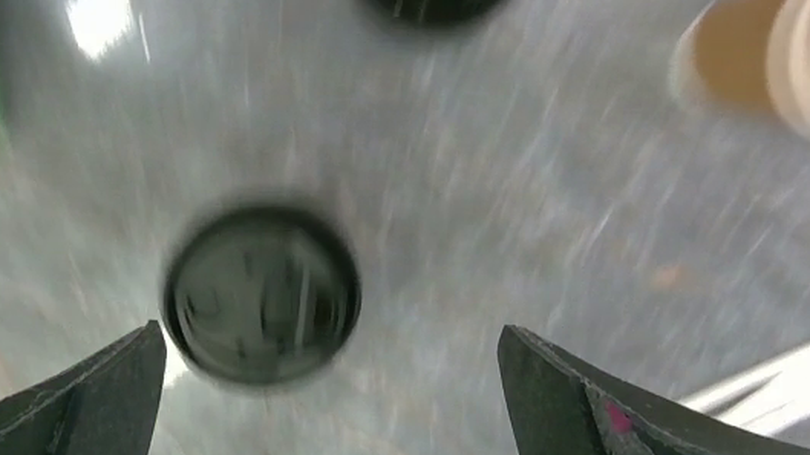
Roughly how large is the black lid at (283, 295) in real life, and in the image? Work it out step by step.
Actual span ≈ 8.3 cm
Edges: (164, 295), (359, 295)
Span in the image = 359 − 164 = 195 px
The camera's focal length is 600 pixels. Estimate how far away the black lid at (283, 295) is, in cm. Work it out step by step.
Depth = focal length × actual span / span in the image = 600 × 8.3 / 195 = 25.5 cm
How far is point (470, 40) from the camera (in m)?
0.34
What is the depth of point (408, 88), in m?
0.34
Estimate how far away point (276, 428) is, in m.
0.38
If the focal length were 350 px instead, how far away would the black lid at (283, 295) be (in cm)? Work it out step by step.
Depth = focal length × actual span / span in the image = 350 × 8.3 / 195 = 14.9 cm
